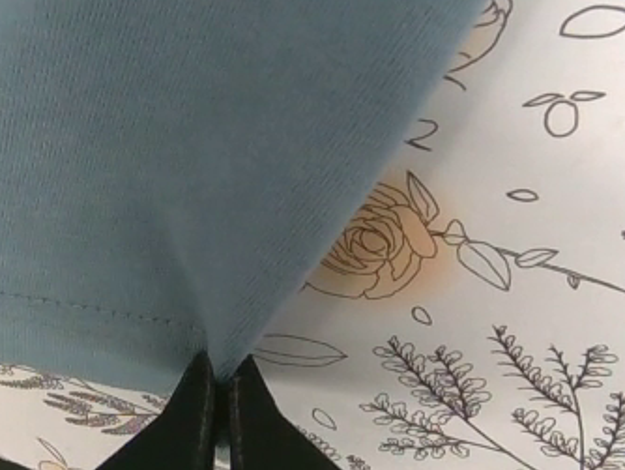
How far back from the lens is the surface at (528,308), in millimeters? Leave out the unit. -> 130
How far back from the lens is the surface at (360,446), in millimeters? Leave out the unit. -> 159
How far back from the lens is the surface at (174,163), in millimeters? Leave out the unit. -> 124
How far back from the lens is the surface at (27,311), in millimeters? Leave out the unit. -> 147
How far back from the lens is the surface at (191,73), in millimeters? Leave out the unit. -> 114
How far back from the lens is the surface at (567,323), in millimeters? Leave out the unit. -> 130
